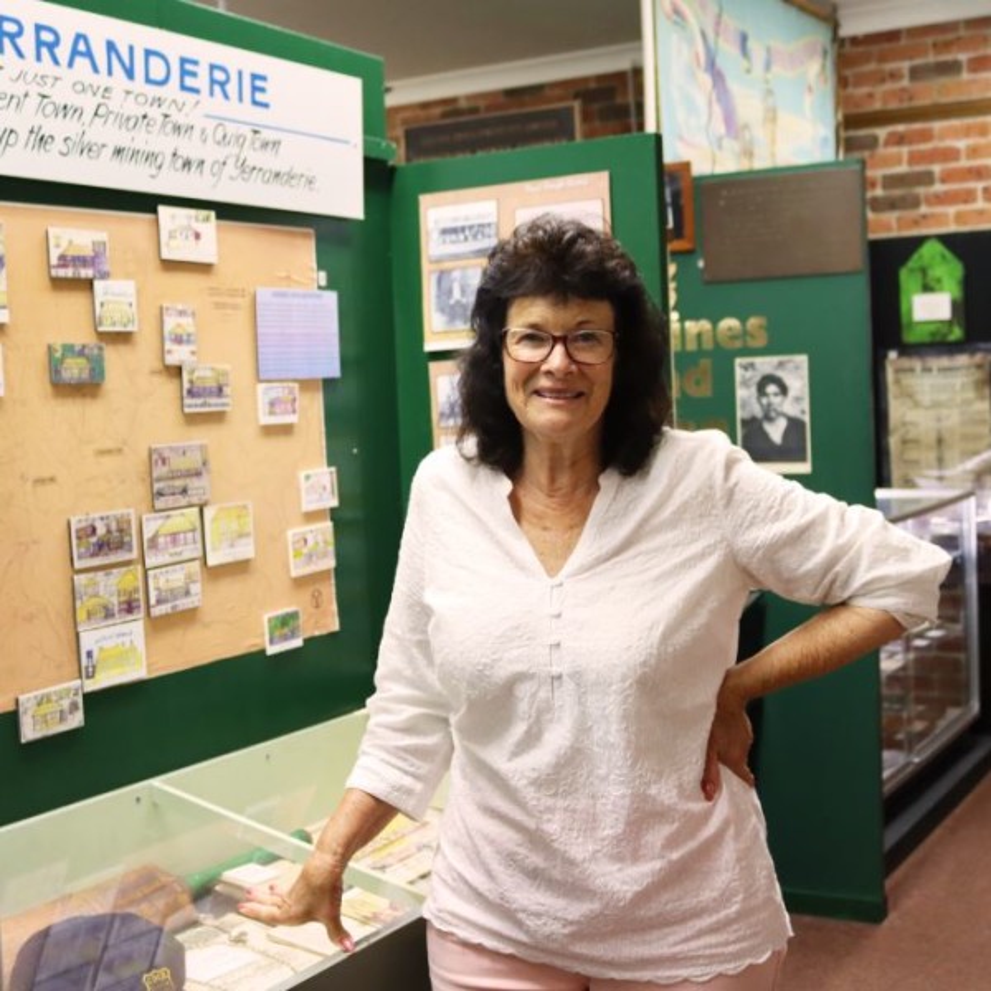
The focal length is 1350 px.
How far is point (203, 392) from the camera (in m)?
2.764
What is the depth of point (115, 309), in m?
2.566
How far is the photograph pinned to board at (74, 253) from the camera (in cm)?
249.8
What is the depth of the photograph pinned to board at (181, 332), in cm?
269.7
